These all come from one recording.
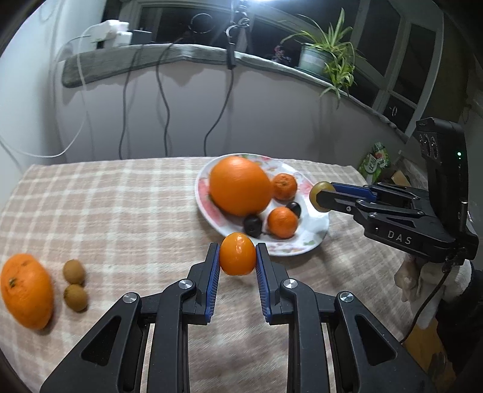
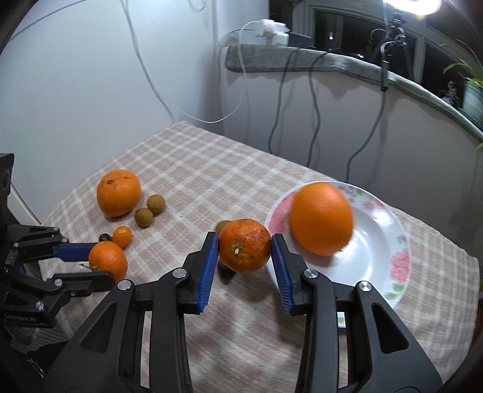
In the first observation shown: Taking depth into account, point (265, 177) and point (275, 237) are 7 centimetres apart.
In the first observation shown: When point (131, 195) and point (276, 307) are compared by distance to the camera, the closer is point (276, 307).
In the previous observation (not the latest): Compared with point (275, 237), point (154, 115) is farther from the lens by 18 centimetres.
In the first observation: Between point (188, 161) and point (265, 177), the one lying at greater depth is point (188, 161).
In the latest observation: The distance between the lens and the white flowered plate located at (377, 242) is 18 centimetres.
